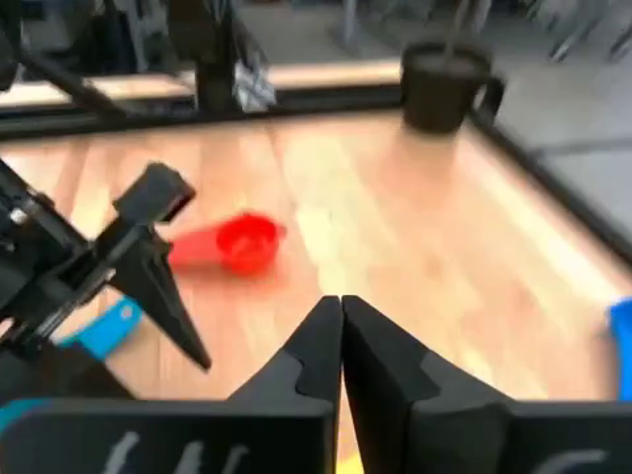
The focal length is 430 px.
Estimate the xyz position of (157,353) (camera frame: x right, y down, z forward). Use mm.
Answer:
(-122, 89, 321)

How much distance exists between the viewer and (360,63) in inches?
116.36

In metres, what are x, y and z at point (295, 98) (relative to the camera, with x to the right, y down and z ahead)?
(-0.030, -0.202, 0.623)

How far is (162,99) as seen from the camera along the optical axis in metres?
0.592

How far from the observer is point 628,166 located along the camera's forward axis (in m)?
2.155

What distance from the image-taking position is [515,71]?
2980mm

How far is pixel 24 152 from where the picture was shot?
1.681 ft

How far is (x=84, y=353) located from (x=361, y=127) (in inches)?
18.41

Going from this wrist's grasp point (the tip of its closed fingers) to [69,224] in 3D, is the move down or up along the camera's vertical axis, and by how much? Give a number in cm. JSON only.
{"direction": "up", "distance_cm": 2.6}

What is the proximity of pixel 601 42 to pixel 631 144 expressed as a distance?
1686 mm

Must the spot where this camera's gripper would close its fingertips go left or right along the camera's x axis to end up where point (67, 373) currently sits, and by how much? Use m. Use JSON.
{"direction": "left", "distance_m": 0.136}

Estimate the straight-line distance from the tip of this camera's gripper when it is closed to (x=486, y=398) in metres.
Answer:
0.054

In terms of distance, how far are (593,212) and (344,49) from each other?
2.984 meters

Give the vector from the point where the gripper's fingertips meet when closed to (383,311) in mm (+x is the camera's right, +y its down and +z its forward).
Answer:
(52, 44, 257)

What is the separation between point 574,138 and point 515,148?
215.2cm

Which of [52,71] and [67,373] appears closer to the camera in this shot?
[67,373]

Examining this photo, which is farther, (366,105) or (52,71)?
(366,105)

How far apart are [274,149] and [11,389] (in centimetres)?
40.6

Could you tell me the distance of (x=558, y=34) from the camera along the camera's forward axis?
11.839 ft

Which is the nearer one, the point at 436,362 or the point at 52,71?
the point at 436,362

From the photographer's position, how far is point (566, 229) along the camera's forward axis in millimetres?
460

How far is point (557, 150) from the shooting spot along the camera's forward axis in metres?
2.240

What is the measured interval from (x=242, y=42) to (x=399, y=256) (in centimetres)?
36.9

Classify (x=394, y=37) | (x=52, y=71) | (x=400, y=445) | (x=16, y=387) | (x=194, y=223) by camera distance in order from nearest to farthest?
(x=400, y=445), (x=16, y=387), (x=194, y=223), (x=52, y=71), (x=394, y=37)

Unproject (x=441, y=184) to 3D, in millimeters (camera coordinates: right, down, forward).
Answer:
(147, -61, 510)

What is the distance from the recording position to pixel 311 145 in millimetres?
561

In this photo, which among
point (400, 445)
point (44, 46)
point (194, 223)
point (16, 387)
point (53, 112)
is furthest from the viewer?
point (44, 46)
